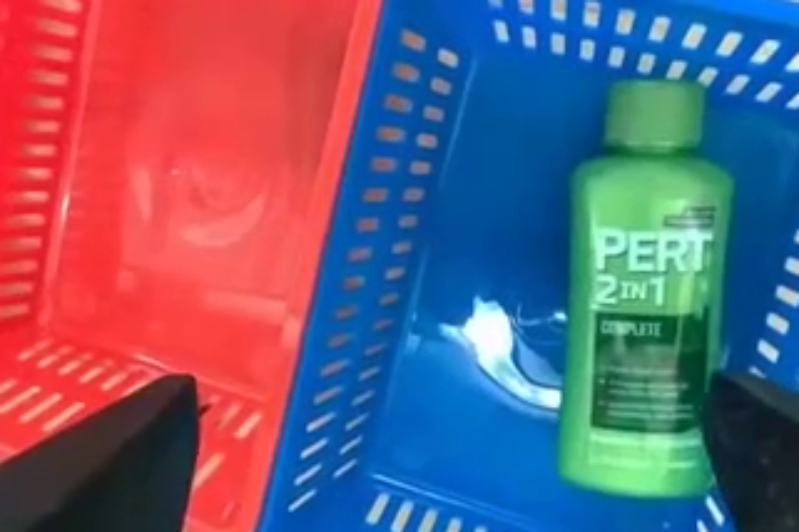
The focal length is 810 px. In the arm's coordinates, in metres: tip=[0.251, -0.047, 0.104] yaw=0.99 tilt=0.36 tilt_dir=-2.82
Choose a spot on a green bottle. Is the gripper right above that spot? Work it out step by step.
Green bottle: at (648, 289)
Spot straight below the gripper: (557, 297)
Error right in the picture: about 0.023 m
Error up in the picture: about 0.007 m
Picture right, in the arm's axes = (cos(yaw), sin(yaw)) = (cos(0.99), sin(0.99)) = (0.549, 0.836)
Picture up, in the arm's axes = (-sin(yaw), cos(yaw)) = (-0.836, 0.549)
Move = error right * picture right + error up * picture up = 0.023 * (0.549, 0.836) + 0.007 * (-0.836, 0.549) = (0.007, 0.023) m
Goal = tip + move = (0.251, -0.047) + (0.007, 0.023) = (0.258, -0.024) m
Distance to move = sqrt(0.007^2 + 0.023^2) = 0.024 m
Lined up (within 0.02 m)? 0.024 >= 0.02, so no
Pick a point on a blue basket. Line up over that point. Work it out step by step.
Blue basket: at (424, 210)
Spot straight below the gripper: (557, 297)
Error right in the picture: about -0.035 m
Error up in the picture: about 0.024 m
Picture right, in the arm's axes = (cos(yaw), sin(yaw)) = (cos(0.99), sin(0.99)) = (0.549, 0.836)
Picture up, in the arm's axes = (-sin(yaw), cos(yaw)) = (-0.836, 0.549)
Move = error right * picture right + error up * picture up = -0.035 * (0.549, 0.836) + 0.024 * (-0.836, 0.549) = (-0.039, -0.016) m
Goal = tip + move = (0.251, -0.047) + (-0.039, -0.016) = (0.212, -0.063) m
Distance to move = sqrt((-0.039)^2 + (-0.016)^2) = 0.042 m
Lined up to begin with (within 0.02 m)? 0.042 >= 0.02, so no
